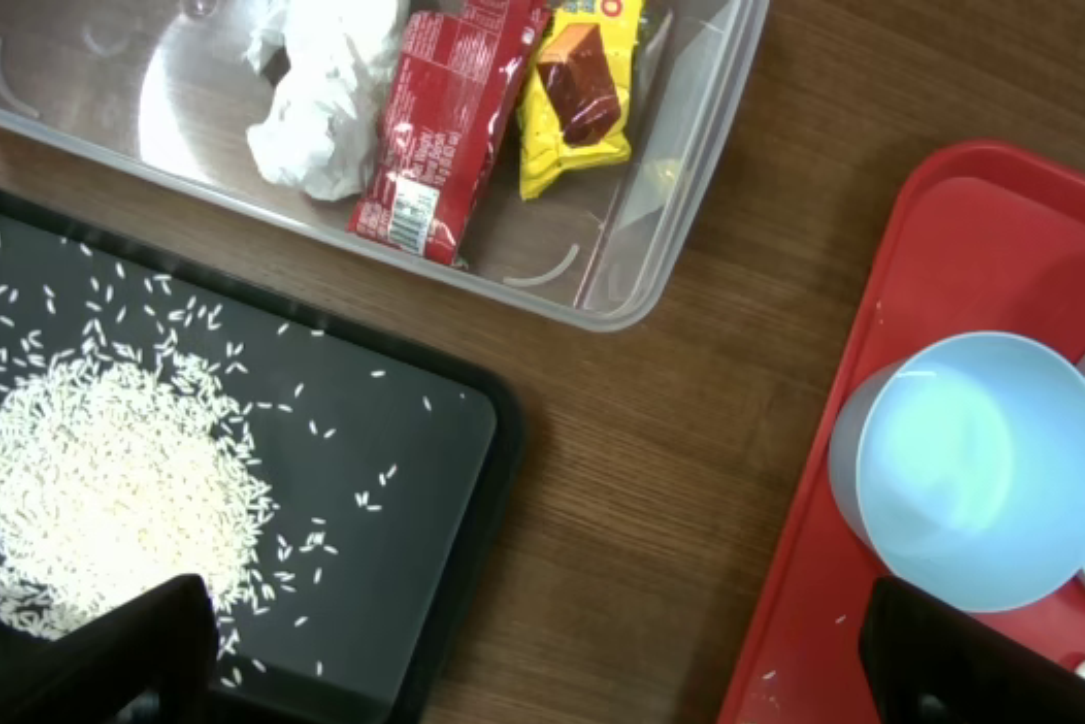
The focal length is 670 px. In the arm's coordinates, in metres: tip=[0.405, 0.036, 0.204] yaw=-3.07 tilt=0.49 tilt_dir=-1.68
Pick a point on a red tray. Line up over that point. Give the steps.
Red tray: at (1026, 254)
Spot straight below the gripper: (497, 460)
Gap right in the image ≈ 0.264 m
Gap up in the image ≈ 0.101 m
Image right, in the arm's axes = (cos(yaw), sin(yaw)) = (cos(-3.07), sin(-3.07)) = (-0.997, -0.072)
Image up, in the arm's axes = (-sin(yaw), cos(yaw)) = (0.072, -0.997)
Move = gap right * image right + gap up * image up = 0.264 * (-0.997, -0.072) + 0.101 * (0.072, -0.997) = (-0.256, -0.120) m
Goal = tip + move = (0.405, 0.036) + (-0.256, -0.120) = (0.149, -0.084) m
Distance to move = sqrt((-0.256)^2 + (-0.120)^2) = 0.283 m
Lined up already (within 0.02 m)? 0.283 >= 0.02, so no
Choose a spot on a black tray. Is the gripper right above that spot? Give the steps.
Black tray: at (415, 555)
Spot straight below the gripper: (497, 460)
Gap right in the image ≈ -0.036 m
Gap up in the image ≈ -0.043 m
Image right, in the arm's axes = (cos(yaw), sin(yaw)) = (cos(-3.07), sin(-3.07)) = (-0.997, -0.072)
Image up, in the arm's axes = (-sin(yaw), cos(yaw)) = (0.072, -0.997)
Move = gap right * image right + gap up * image up = -0.036 * (-0.997, -0.072) + (-0.043) * (0.072, -0.997) = (0.033, 0.045) m
Goal = tip + move = (0.405, 0.036) + (0.033, 0.045) = (0.438, 0.081) m
Distance to move = sqrt(0.033^2 + 0.045^2) = 0.056 m
Lined up (within 0.02 m)? 0.056 >= 0.02, so no
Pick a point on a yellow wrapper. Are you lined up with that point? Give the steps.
Yellow wrapper: at (576, 85)
Spot straight below the gripper: (497, 460)
Gap right in the image ≈ 0.029 m
Gap up in the image ≈ 0.153 m
Image right, in the arm's axes = (cos(yaw), sin(yaw)) = (cos(-3.07), sin(-3.07)) = (-0.997, -0.072)
Image up, in the arm's axes = (-sin(yaw), cos(yaw)) = (0.072, -0.997)
Move = gap right * image right + gap up * image up = 0.029 * (-0.997, -0.072) + 0.153 * (0.072, -0.997) = (-0.018, -0.155) m
Goal = tip + move = (0.405, 0.036) + (-0.018, -0.155) = (0.387, -0.119) m
Distance to move = sqrt((-0.018)^2 + (-0.155)^2) = 0.156 m
Lined up (within 0.02 m)? 0.156 >= 0.02, so no
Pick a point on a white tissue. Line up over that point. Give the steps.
White tissue: at (316, 137)
Spot straight below the gripper: (497, 460)
Gap right in the image ≈ -0.069 m
Gap up in the image ≈ 0.124 m
Image right, in the arm's axes = (cos(yaw), sin(yaw)) = (cos(-3.07), sin(-3.07)) = (-0.997, -0.072)
Image up, in the arm's axes = (-sin(yaw), cos(yaw)) = (0.072, -0.997)
Move = gap right * image right + gap up * image up = -0.069 * (-0.997, -0.072) + 0.124 * (0.072, -0.997) = (0.078, -0.119) m
Goal = tip + move = (0.405, 0.036) + (0.078, -0.119) = (0.483, -0.083) m
Distance to move = sqrt(0.078^2 + (-0.119)^2) = 0.142 m
Lined up already (within 0.02 m)? 0.142 >= 0.02, so no
